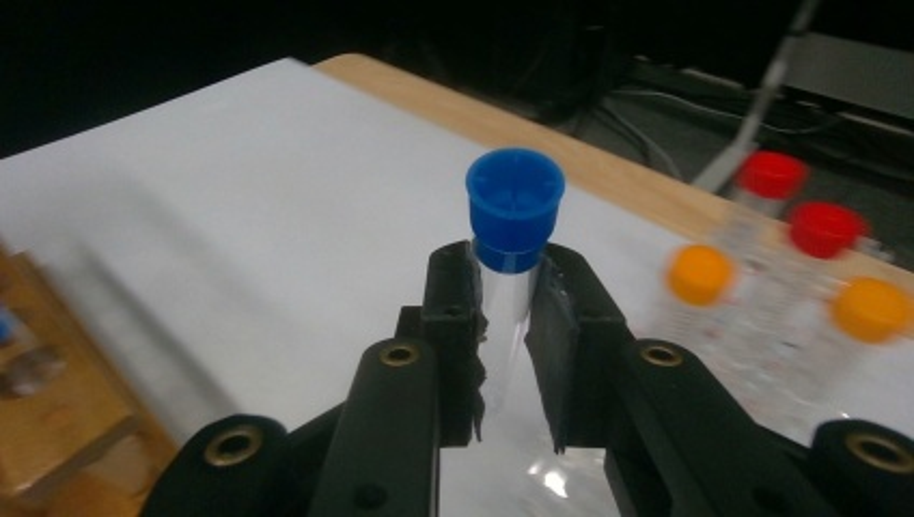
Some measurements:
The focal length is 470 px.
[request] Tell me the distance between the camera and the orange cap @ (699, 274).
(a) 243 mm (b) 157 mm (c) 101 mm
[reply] (b) 157 mm
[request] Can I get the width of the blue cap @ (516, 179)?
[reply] 12 mm
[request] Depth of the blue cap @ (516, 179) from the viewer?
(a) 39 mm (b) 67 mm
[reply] (b) 67 mm
